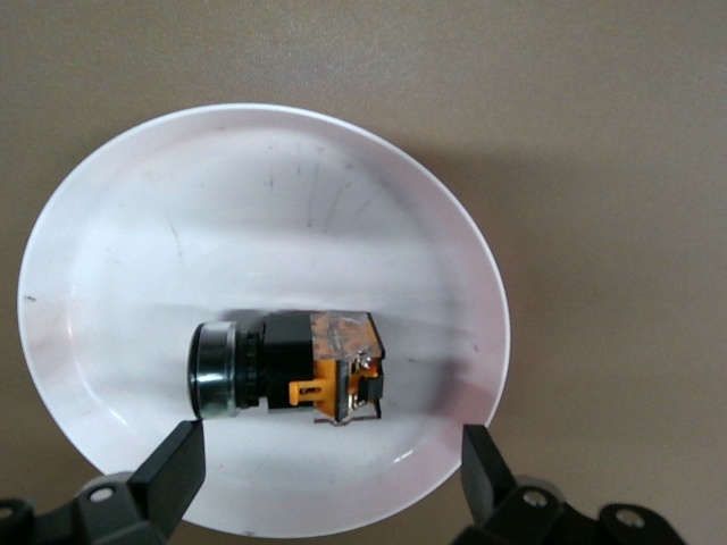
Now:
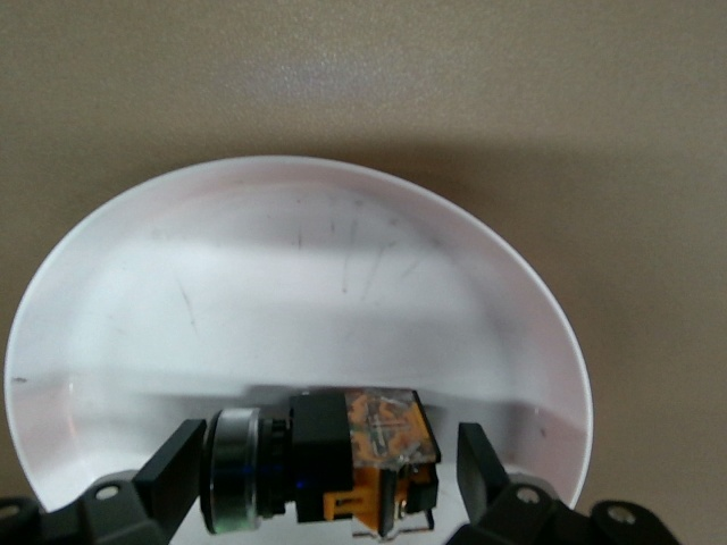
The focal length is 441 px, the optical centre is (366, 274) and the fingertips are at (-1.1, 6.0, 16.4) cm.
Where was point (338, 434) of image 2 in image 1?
[302, 337]
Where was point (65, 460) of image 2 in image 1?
[67, 373]
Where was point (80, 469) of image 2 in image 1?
[79, 381]
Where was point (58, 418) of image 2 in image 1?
[62, 334]
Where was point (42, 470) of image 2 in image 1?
[47, 378]
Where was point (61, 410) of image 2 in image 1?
[65, 328]
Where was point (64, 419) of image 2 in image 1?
[66, 336]
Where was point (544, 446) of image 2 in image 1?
[477, 358]
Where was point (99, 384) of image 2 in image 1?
[98, 307]
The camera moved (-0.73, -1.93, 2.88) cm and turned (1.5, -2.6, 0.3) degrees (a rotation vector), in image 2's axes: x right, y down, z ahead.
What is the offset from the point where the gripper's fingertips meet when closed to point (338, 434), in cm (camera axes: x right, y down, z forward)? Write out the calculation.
In image 1: (302, 337)
Lens distortion: small
Corrected for the turn = (302, 337) rotated by (-1.5, 2.6, -0.3) degrees = (322, 349)
Shift in y = 349 - 434 = -85 px
Pixels from centre = 349 - 274 = 75 px
Depth = (focal length · move down - pixels from centre · move ahead) / shift = (441 · (-1.93) - 75 · 2.88) / (-85) = (-851.13 - 216) / (-85) = -1067.13 / (-85) = 12.6 cm
Right of the camera = (x - centre x) · depth / focal length = (338 - 366) · 12.6 / 441 = -0.8 cm
Down from the camera = (y - centre y) · depth / focal length = (434 - 274) · 12.6 / 441 = 4.6 cm
Offset = (right, down, depth) - fingertips = (-0.8, 4.6, 12.6) - (-1.1, 6.0, 16.4) = (0.3, -1.4, -3.8) cm
Between the fingers? no
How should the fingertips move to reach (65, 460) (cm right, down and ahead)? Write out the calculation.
In image 1: (67, 373)
Lens distortion: small
Corrected for the turn = (67, 373) rotated by (-1.5, 2.6, -0.3) degrees = (94, 384)
Shift in y = 384 - 460 = -76 px
Pixels from centre = 384 - 274 = 110 px
Depth = (focal length · move down - pixels from centre · move ahead) / shift = (441 · (-1.93) - 110 · 2.88) / (-76) = (-851.13 - 316.8) / (-76) = -1167.93 / (-76) = 15.4 cm
Right of the camera ≈ -10.7 cm
Down from the camera ≈ 6.6 cm
Offset = (right, down, depth) - fingertips = (-10.7, 6.6, 15.4) - (-1.1, 6.0, 16.4) = (-9.6, 0.6, -1.0) cm
Between the fingers? no
